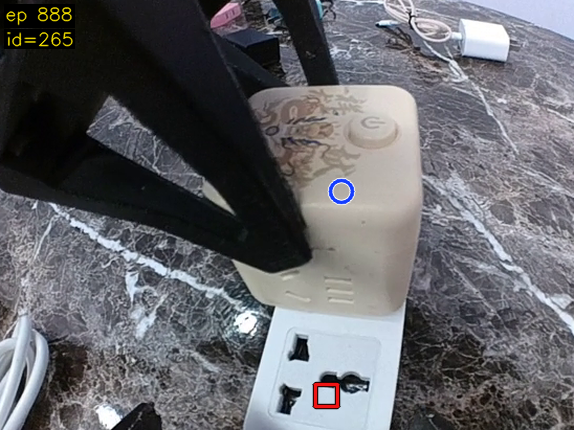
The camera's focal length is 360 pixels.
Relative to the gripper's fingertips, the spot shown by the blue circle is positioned 12 mm to the right, 64 mm up and 15 mm forward.
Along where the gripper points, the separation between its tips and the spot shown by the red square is 17 mm.
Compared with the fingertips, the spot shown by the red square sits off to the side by 13 mm to the right.
